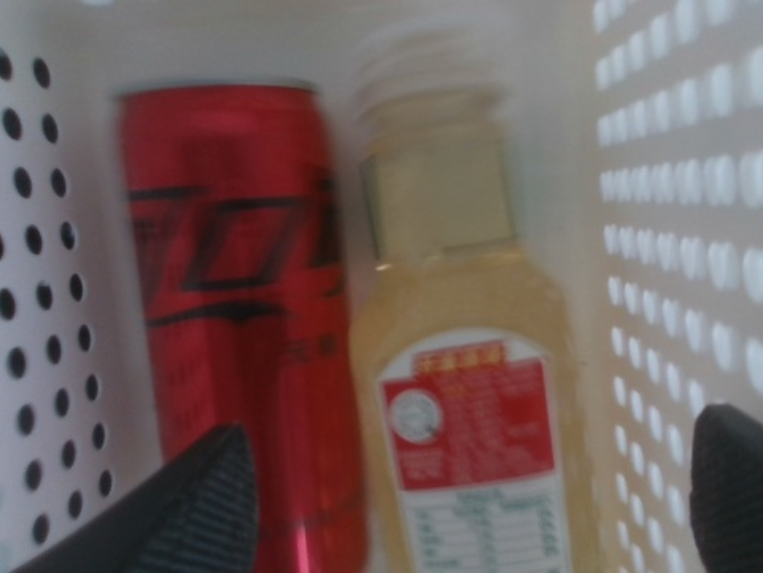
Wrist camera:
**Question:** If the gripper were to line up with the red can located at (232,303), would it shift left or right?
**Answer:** To bring the tool in line with the red can located at (232,303), nudge it left.

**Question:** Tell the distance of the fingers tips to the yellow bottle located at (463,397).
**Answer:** The yellow bottle located at (463,397) is located 0.054 m from the end effector's fingertips.

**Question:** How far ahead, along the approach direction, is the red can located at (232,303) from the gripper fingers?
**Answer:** The gripper's remaining advance to be level with the red can located at (232,303) is 0.061 m.

